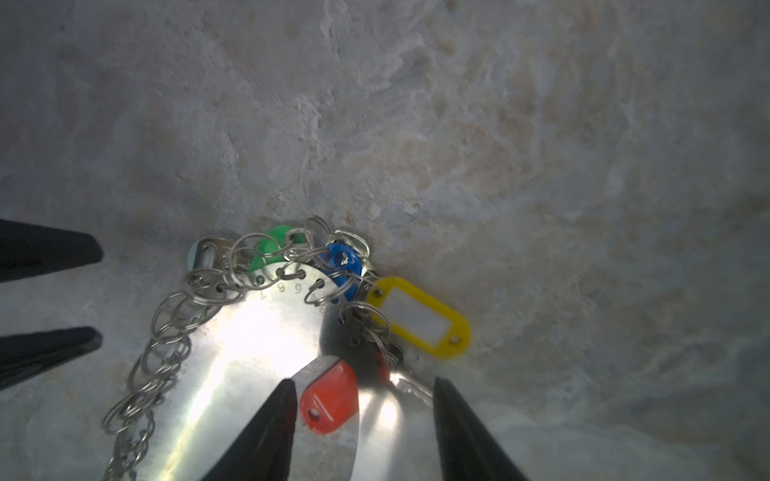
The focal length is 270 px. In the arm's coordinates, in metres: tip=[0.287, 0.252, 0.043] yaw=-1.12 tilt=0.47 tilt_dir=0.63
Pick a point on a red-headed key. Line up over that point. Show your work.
Red-headed key: at (329, 395)
Spot straight below the gripper: (367, 357)
Gap right in the picture ≈ -0.017 m
Gap up in the picture ≈ -0.016 m
Picture right, in the arm's axes = (cos(yaw), sin(yaw)) = (cos(-1.12), sin(-1.12)) = (0.436, -0.900)
Picture up, in the arm's axes = (-sin(yaw), cos(yaw)) = (0.900, 0.436)
Move = gap right × picture right + gap up × picture up = -0.017 × (0.436, -0.900) + (-0.016) × (0.900, 0.436) = (-0.022, 0.008) m
Goal = tip + move = (0.287, 0.252) + (-0.022, 0.008) = (0.265, 0.260) m
Length of the move = √((-0.022)² + 0.008²) = 0.023 m
Lined up before moving (within 0.02 m)? 0.023 ≥ 0.02, so no
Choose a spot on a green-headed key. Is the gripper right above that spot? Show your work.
Green-headed key: at (271, 245)
Spot straight below the gripper: (367, 357)
Gap right in the picture ≈ -0.044 m
Gap up in the picture ≈ 0.048 m
Picture right, in the arm's axes = (cos(yaw), sin(yaw)) = (cos(-1.12), sin(-1.12)) = (0.436, -0.900)
Picture up, in the arm's axes = (-sin(yaw), cos(yaw)) = (0.900, 0.436)
Move = gap right × picture right + gap up × picture up = -0.044 × (0.436, -0.900) + 0.048 × (0.900, 0.436) = (0.024, 0.061) m
Goal = tip + move = (0.287, 0.252) + (0.024, 0.061) = (0.311, 0.313) m
Length of the move = √(0.024² + 0.061²) = 0.066 m
Lined up (within 0.02 m)? 0.066 ≥ 0.02, so no
